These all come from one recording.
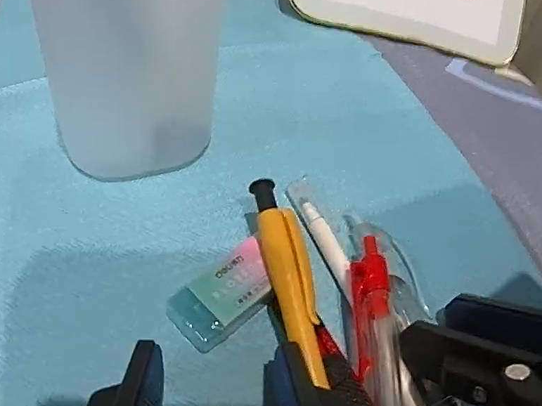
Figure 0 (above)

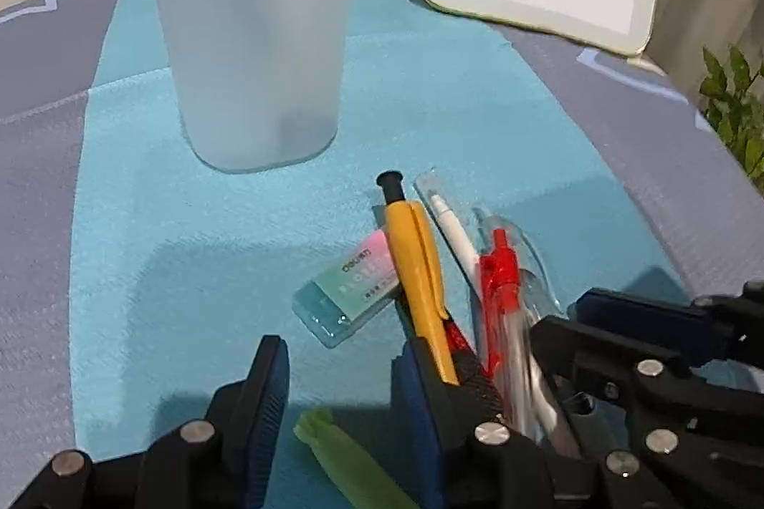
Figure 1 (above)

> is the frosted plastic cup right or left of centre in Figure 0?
left
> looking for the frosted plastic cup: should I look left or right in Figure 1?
left
